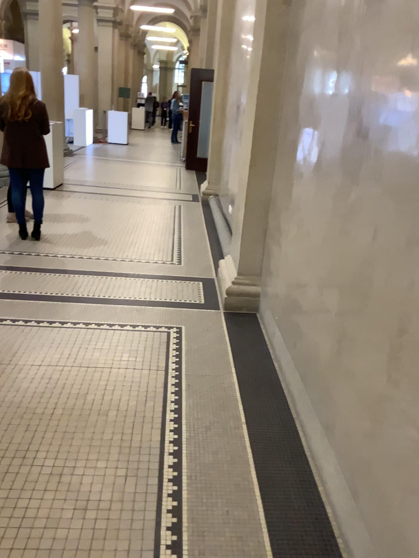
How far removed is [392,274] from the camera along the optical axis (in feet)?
4.92

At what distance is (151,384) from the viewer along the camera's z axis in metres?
2.66

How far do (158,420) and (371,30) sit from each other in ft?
6.35

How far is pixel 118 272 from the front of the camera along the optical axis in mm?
4276

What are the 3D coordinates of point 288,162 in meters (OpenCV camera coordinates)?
(0.49, -0.72, 2.92)

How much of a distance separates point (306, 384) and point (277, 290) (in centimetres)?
87

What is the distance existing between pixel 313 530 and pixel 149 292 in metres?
2.42

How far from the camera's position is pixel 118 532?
5.72 feet

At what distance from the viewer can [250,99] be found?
330 cm

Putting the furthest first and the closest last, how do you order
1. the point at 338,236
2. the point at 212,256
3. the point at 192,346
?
the point at 212,256
the point at 192,346
the point at 338,236

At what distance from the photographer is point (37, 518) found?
69.9 inches

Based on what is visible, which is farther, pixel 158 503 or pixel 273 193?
pixel 273 193

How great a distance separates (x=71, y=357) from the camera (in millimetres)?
2861

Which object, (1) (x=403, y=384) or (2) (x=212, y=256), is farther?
(2) (x=212, y=256)

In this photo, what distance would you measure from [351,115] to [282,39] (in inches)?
56.6

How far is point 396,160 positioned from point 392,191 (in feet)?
0.32

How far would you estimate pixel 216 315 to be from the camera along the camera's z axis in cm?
362

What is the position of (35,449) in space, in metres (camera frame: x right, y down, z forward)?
(-0.77, 0.75, 2.10)

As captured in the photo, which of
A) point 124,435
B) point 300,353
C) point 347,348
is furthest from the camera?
point 300,353

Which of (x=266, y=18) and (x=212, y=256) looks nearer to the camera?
(x=266, y=18)

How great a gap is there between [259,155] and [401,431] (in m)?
2.43

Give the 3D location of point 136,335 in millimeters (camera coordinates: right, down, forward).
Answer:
(-493, 378, 3206)

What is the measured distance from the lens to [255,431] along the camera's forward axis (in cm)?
235
